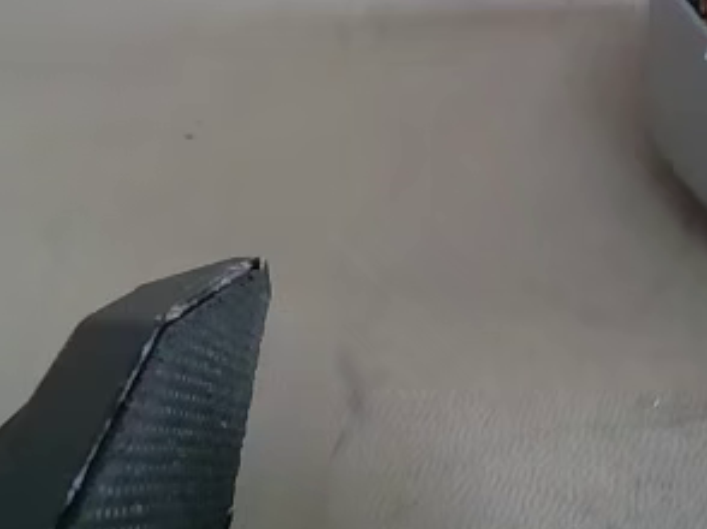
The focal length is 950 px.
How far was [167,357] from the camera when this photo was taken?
0.074 m

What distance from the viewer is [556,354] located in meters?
0.102

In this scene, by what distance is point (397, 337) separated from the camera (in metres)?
0.105

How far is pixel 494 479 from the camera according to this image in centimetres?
9.3

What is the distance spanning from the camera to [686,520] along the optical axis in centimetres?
8.5

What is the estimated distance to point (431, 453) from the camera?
0.095 meters

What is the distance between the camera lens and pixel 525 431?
9.6 centimetres

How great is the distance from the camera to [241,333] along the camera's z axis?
92mm
